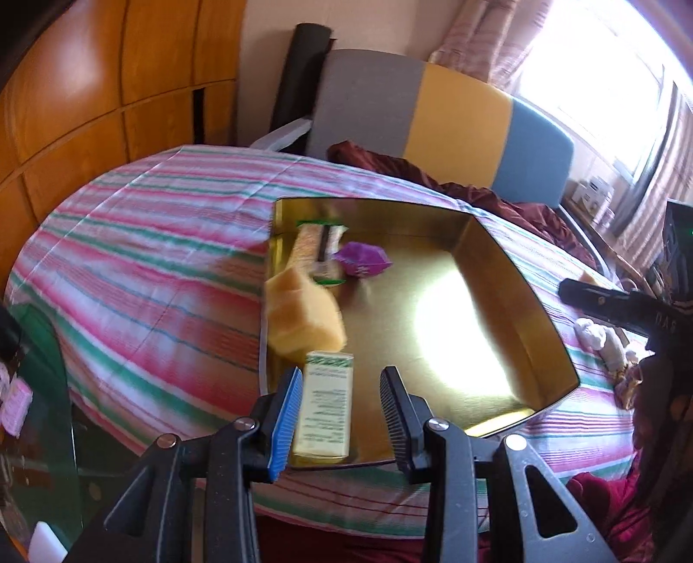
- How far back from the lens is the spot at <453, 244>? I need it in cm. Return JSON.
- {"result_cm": 36.4}
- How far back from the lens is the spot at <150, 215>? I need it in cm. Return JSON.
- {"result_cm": 32.5}
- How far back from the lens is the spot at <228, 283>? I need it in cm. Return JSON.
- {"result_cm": 26.1}
